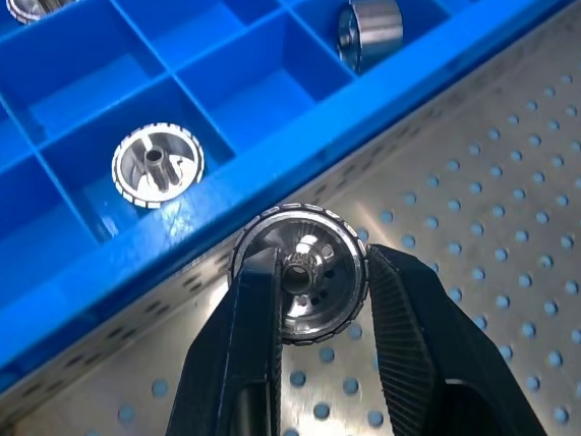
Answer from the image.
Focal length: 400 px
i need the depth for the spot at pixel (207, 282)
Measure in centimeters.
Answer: 17.2 centimeters
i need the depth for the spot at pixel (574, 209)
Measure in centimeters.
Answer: 21.9 centimeters
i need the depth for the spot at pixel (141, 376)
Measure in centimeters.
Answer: 16.8 centimeters
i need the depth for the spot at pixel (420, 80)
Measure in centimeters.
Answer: 15.3 centimeters
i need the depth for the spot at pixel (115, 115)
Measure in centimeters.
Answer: 15.9 centimeters
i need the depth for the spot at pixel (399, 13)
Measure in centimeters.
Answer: 19.5 centimeters
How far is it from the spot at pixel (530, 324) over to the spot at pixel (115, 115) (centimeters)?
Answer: 20.9 centimeters
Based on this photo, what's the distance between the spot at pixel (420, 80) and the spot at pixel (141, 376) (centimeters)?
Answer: 16.3 centimeters
